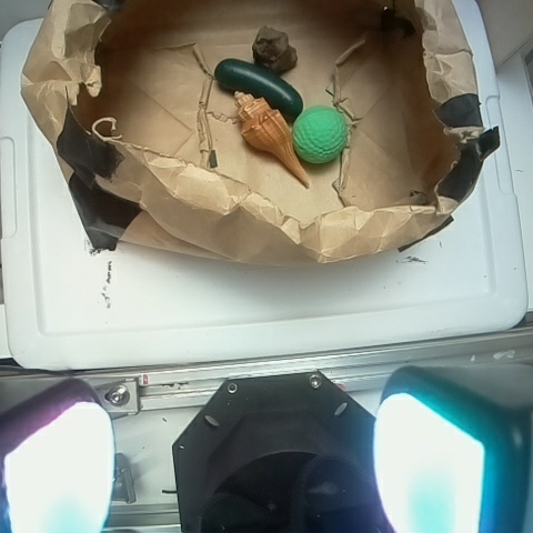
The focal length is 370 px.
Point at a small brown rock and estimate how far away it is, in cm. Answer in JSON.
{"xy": [273, 52], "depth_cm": 26.7}
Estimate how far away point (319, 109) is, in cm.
26.2
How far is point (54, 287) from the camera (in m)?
0.283
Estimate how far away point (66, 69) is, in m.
0.195
